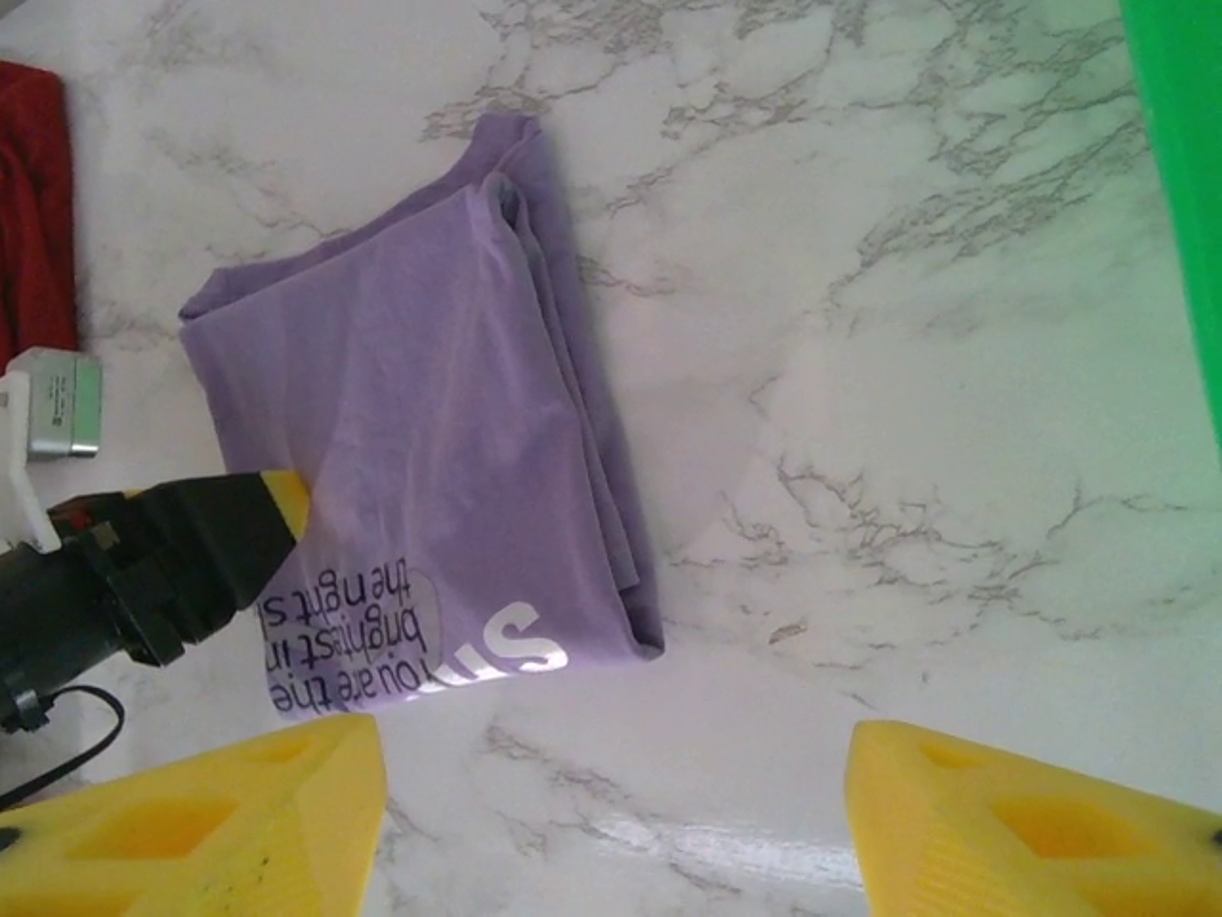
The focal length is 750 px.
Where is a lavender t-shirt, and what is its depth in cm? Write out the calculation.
Location: (442, 442)
Endpoints: (363, 225), (476, 683)
Size in the image = sqrt((476 - 363)^2 + (683 - 225)^2) = 472 px
Actual size: about 21.1 cm
Depth = focal length * actual size / size in the image = 750 * 21.1 / 472 = 33.5 cm
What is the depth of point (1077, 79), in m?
0.222
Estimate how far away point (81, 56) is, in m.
0.438
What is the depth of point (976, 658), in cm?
24.6
